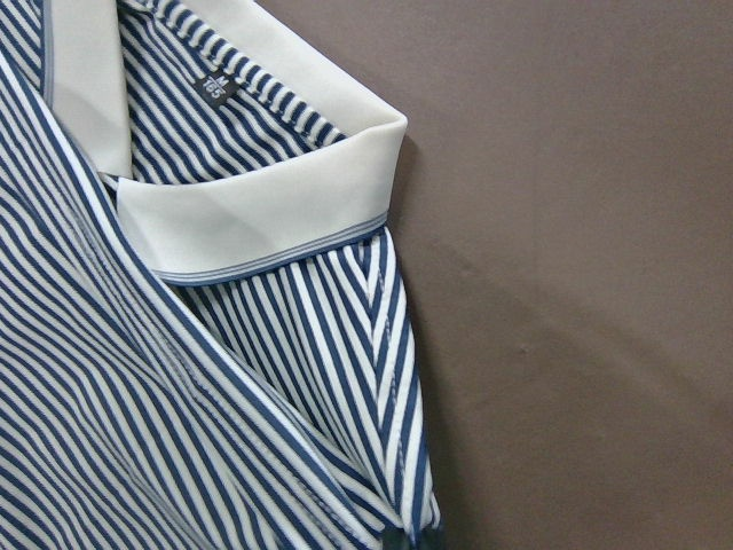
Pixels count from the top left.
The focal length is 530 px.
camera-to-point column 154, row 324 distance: 20.4 cm
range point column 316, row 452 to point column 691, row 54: 20.0 cm
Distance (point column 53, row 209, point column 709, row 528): 28.5 cm
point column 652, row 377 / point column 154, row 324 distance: 18.7 cm
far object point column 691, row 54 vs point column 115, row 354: point column 115, row 354
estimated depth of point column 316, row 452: 19.4 cm
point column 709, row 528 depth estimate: 18.6 cm
